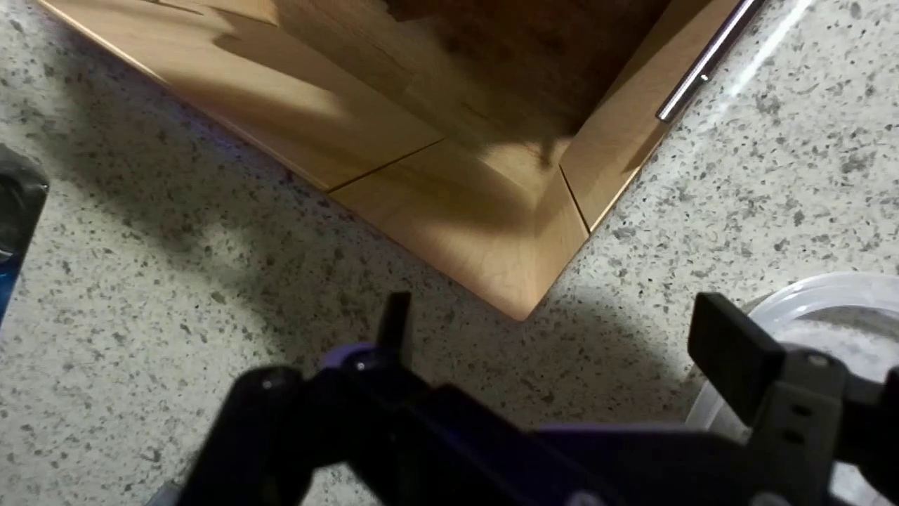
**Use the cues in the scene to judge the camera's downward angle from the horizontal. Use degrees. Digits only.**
72

